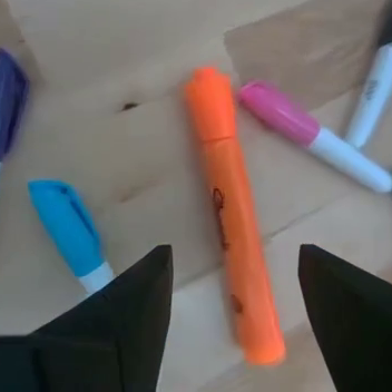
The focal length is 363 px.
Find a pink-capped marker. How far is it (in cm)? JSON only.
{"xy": [288, 115], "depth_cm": 15.3}
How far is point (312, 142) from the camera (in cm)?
15.8
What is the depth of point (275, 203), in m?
0.16
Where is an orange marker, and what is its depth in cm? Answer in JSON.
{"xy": [230, 256], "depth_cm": 14.4}
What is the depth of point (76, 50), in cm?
13.7
